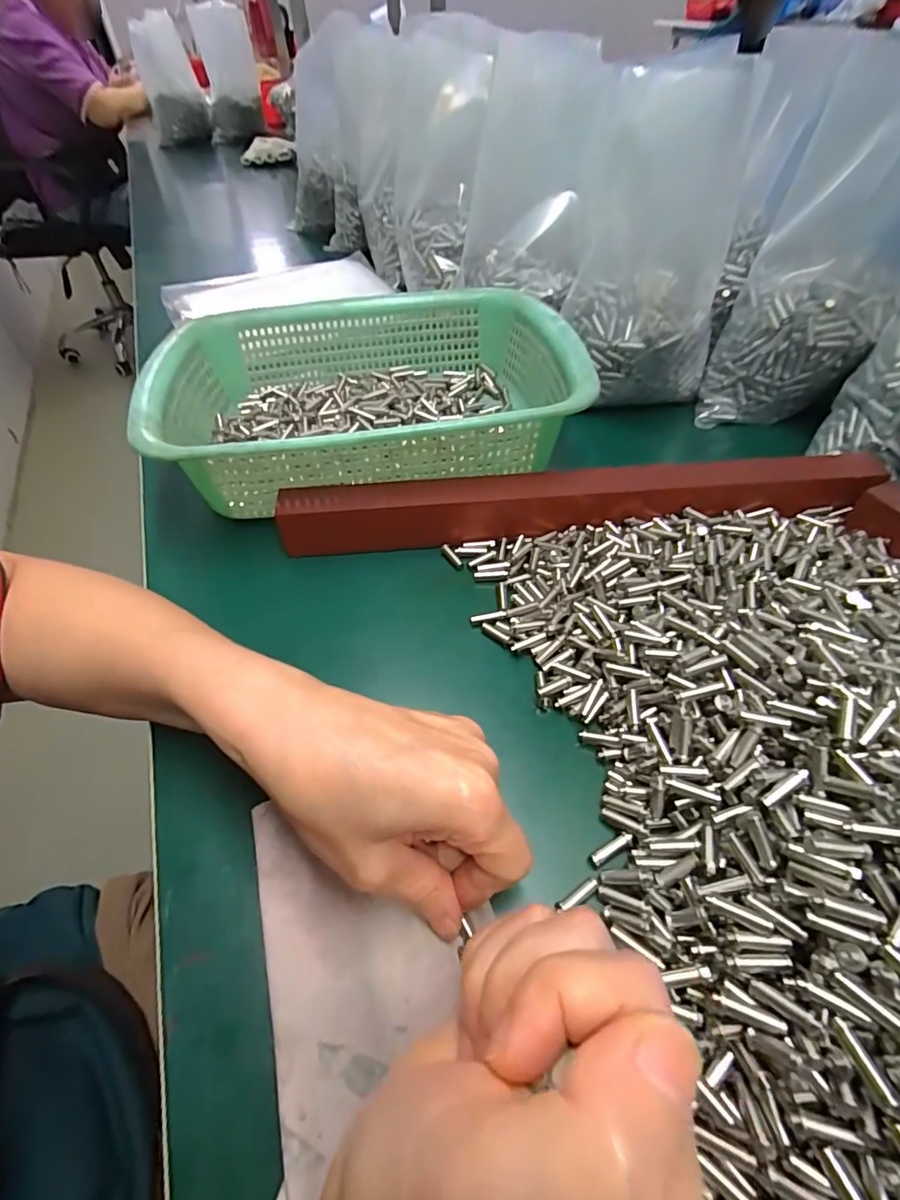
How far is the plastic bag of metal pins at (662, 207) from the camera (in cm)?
39.5
